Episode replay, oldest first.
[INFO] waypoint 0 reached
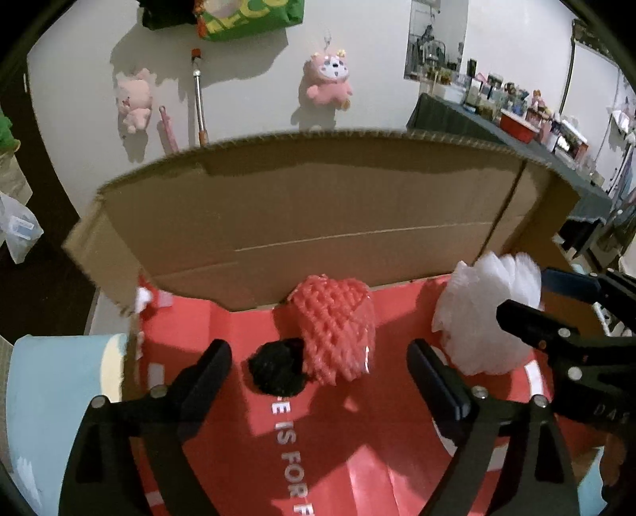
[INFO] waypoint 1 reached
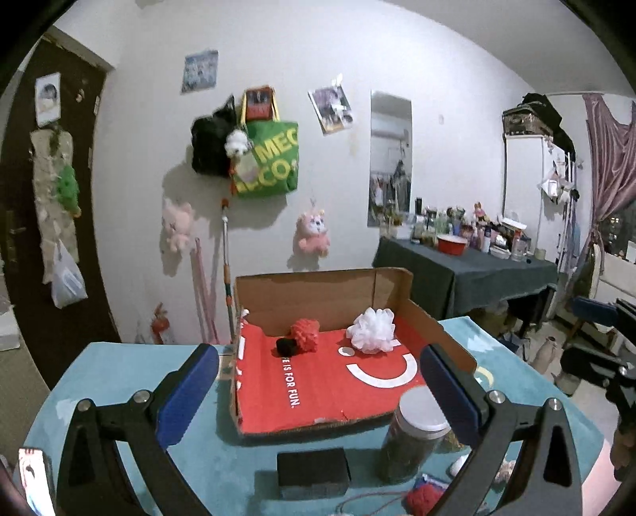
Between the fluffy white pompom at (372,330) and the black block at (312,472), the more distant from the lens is the fluffy white pompom.
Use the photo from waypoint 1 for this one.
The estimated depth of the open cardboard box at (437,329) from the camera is 404mm.
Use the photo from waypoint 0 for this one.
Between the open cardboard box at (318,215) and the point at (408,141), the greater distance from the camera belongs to the open cardboard box at (318,215).
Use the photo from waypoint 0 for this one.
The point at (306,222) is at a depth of 155mm.
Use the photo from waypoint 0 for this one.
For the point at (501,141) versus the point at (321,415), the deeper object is the point at (501,141).
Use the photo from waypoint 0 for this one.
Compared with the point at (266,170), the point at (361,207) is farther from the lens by 33mm.
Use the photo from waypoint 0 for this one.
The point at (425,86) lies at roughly 753mm from the camera.
